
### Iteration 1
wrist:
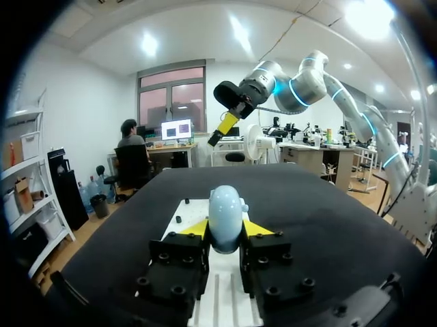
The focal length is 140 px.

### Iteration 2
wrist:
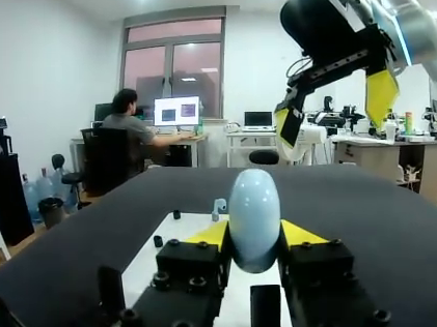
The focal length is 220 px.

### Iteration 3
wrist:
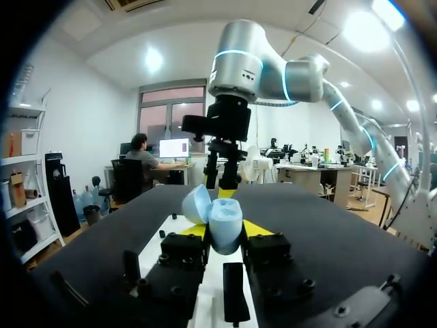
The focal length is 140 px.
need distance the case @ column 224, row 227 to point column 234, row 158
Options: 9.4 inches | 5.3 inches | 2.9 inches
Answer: 5.3 inches
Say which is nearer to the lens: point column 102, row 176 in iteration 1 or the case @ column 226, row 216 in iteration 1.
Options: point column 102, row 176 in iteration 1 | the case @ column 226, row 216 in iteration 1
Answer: the case @ column 226, row 216 in iteration 1
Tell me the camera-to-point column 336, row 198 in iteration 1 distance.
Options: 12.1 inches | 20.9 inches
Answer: 12.1 inches
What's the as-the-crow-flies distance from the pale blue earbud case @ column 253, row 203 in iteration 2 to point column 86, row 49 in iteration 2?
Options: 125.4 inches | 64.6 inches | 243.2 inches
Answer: 125.4 inches
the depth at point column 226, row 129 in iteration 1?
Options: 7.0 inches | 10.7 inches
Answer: 10.7 inches
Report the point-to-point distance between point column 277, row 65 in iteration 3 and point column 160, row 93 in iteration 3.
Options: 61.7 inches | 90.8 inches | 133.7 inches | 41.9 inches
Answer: 133.7 inches
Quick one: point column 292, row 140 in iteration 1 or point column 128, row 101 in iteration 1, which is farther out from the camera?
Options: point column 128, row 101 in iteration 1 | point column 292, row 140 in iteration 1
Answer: point column 128, row 101 in iteration 1
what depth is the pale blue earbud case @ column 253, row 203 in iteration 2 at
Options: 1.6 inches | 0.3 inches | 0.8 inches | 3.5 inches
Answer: 3.5 inches
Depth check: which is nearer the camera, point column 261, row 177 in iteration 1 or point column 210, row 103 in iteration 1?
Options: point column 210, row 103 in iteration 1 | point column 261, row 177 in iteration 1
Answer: point column 261, row 177 in iteration 1
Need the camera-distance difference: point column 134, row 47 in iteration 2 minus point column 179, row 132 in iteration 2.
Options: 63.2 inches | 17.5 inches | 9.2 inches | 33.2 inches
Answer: 17.5 inches
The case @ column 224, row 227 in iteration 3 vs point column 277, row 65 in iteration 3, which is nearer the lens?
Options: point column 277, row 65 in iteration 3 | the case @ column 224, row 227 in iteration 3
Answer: the case @ column 224, row 227 in iteration 3
